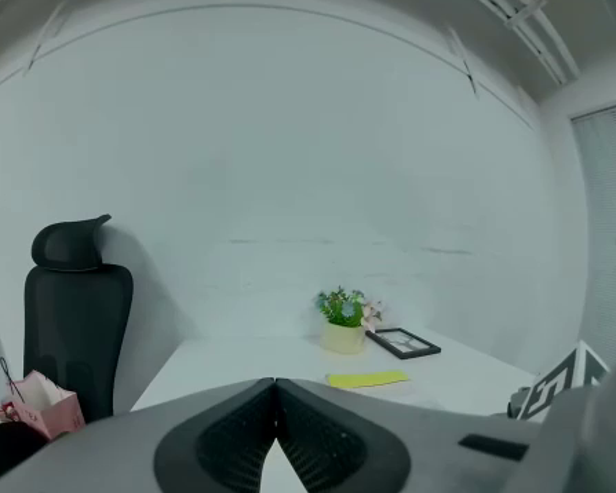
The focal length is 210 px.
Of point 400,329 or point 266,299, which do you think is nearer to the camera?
point 266,299

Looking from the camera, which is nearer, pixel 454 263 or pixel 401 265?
pixel 401 265

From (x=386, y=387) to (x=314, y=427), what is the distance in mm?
378

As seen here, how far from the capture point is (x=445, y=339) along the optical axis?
0.643 m

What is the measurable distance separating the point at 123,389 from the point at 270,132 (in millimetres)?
1056

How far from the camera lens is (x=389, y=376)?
384 millimetres

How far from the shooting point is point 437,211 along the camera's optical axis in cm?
81.4

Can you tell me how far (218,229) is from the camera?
59.8 cm

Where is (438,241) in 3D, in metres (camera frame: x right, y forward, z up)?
(0.534, 0.808, 0.031)

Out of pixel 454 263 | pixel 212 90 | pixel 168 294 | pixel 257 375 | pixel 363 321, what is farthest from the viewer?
pixel 454 263

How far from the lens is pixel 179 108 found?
0.581 meters

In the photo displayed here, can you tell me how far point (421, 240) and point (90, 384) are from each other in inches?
45.71

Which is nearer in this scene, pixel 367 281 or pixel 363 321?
pixel 363 321

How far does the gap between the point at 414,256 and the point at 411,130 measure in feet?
1.713

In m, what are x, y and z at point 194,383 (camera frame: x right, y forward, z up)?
(-0.231, 0.335, -0.285)

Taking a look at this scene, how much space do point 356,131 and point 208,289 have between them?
750mm

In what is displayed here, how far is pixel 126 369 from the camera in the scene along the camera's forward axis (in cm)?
47.4

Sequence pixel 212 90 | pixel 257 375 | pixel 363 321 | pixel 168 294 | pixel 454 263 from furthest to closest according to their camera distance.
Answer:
pixel 454 263 > pixel 212 90 > pixel 168 294 > pixel 363 321 > pixel 257 375

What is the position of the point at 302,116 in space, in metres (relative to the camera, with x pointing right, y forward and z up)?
(-0.008, 0.688, 0.456)

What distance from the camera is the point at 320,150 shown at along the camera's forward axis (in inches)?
27.39

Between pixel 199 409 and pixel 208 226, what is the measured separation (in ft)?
1.986

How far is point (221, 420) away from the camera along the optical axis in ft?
0.179

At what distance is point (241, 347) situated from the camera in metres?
0.532
